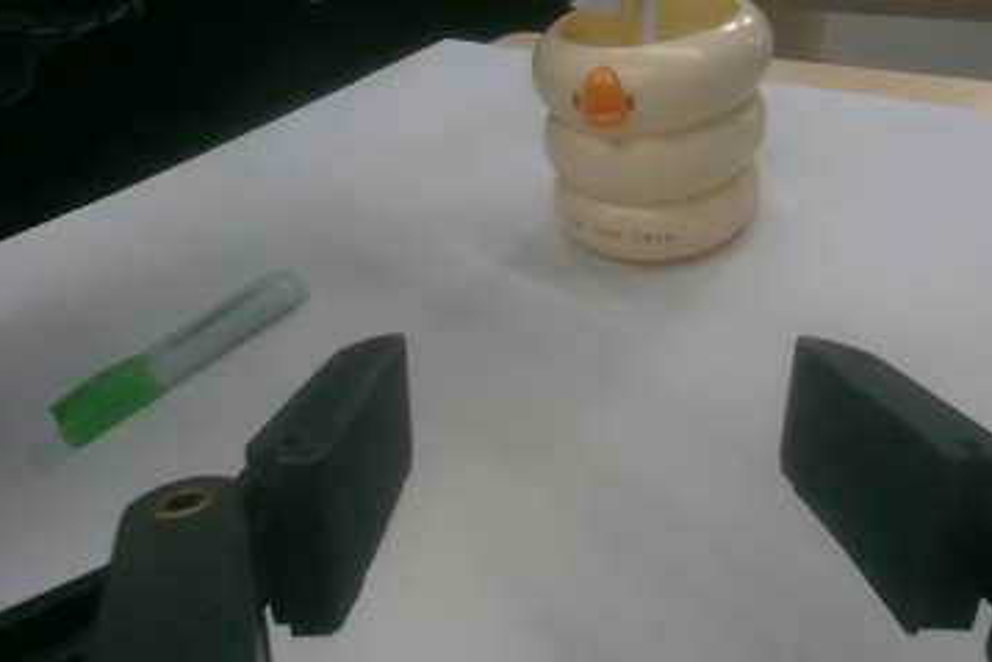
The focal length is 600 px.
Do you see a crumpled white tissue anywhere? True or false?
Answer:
False
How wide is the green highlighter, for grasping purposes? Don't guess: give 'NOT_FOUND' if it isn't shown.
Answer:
About 2 cm
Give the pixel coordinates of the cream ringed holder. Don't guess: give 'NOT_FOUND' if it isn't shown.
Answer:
(652,131)
